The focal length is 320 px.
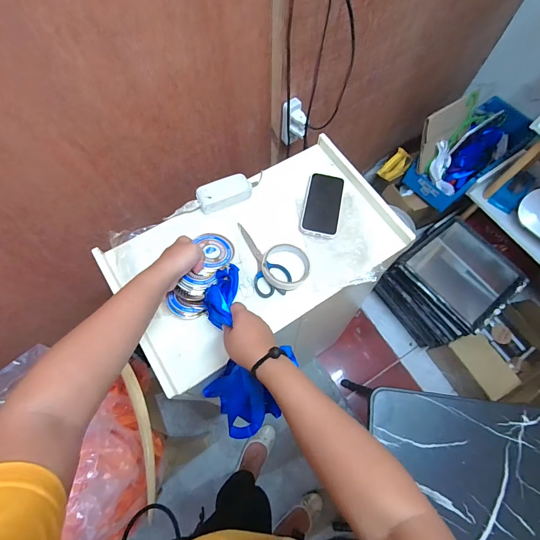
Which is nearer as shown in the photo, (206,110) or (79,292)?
(206,110)

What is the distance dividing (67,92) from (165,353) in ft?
1.442

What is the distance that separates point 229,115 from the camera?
75.3 centimetres

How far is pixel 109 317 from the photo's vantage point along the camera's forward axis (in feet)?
1.220

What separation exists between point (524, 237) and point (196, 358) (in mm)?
1260

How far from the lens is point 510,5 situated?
102.0cm

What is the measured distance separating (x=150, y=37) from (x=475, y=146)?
1120mm

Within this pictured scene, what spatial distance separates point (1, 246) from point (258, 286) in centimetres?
52.2

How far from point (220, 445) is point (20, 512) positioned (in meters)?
1.092

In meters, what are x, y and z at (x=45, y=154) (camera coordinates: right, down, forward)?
(-0.385, -0.198, 0.573)

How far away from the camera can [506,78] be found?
3.884 ft

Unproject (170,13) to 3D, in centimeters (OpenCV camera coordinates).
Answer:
(-15.5, -40.4, 52.5)

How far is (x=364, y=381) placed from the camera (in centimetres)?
138.4

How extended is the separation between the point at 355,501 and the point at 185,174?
0.744 m

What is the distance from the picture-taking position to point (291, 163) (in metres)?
0.692

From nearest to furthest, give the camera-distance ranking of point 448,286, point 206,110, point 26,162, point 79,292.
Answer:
point 26,162 → point 206,110 → point 79,292 → point 448,286

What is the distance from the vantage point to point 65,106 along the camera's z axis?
534 mm

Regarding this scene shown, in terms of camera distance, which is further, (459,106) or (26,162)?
(459,106)

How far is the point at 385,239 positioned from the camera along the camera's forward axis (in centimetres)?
62.7

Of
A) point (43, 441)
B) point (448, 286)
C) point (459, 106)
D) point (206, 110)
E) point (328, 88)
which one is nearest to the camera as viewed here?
point (43, 441)

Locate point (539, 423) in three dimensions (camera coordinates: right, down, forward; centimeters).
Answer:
(54.2, 30.8, 62.5)

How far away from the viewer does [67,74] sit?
503mm

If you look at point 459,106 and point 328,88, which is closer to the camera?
point 328,88
